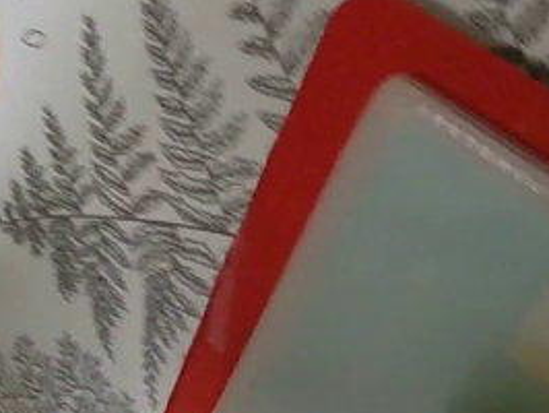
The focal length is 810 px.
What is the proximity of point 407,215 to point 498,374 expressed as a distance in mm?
20

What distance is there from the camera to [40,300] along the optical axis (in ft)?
0.530

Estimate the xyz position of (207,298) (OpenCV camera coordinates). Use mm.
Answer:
(-11, 15, 130)

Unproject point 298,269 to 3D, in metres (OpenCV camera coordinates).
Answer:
(0.003, 0.008, 0.103)

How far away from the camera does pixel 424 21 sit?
0.091 metres

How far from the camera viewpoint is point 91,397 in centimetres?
15.7

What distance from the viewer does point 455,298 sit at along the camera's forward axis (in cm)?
9.0

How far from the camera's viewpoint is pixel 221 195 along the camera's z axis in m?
0.123

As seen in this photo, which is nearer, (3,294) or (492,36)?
(492,36)

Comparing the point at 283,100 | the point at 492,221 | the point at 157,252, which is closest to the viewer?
the point at 492,221

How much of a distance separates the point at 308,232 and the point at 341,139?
0.040 ft

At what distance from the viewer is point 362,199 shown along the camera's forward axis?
0.094 meters

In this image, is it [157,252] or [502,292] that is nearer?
[502,292]

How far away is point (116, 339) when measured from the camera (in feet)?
0.485

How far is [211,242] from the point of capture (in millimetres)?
127

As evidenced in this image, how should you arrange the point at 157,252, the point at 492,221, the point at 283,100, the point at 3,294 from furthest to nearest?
the point at 3,294 > the point at 157,252 > the point at 283,100 > the point at 492,221

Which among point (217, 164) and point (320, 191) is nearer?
point (320, 191)

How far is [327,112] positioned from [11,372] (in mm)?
110

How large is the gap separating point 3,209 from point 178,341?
5.3 cm

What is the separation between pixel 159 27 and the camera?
12.4 centimetres

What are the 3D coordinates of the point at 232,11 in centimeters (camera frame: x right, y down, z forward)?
(-0.6, -2.8, 11.4)

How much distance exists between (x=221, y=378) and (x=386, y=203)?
4.4 cm

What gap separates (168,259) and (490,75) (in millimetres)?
67
